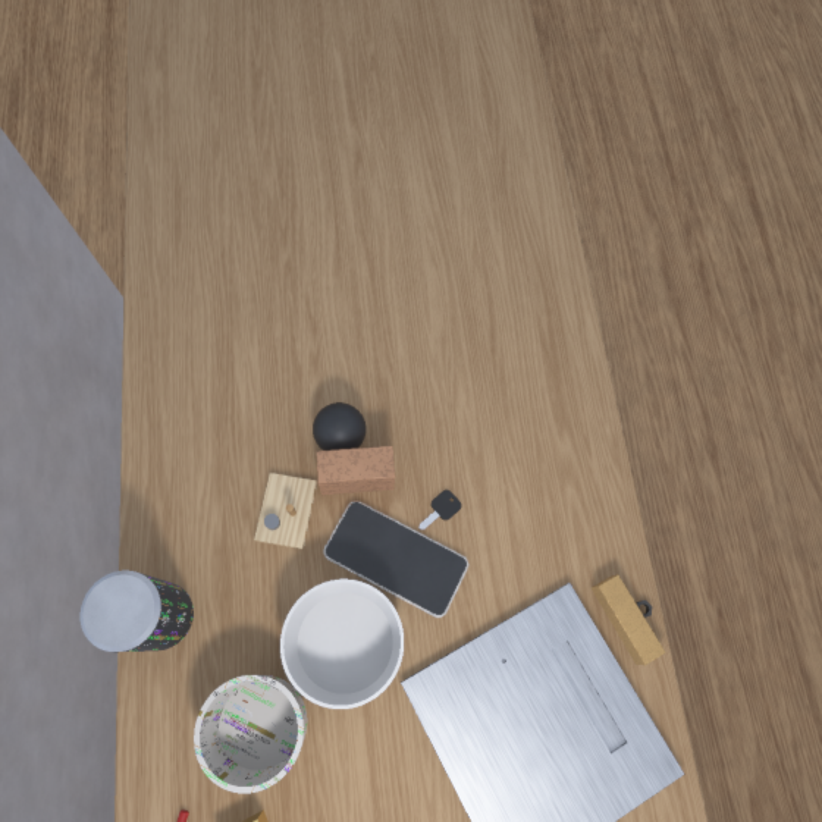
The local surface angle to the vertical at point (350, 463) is 90°.
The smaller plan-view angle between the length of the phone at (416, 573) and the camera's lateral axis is 27°.
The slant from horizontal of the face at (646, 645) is 1°.
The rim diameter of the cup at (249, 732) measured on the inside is 8cm.
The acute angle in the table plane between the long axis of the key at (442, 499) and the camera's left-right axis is 42°.
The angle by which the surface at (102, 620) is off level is 0°.
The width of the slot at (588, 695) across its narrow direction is 2cm.
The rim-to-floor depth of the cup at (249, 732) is 6cm.
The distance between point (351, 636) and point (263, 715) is 11cm.
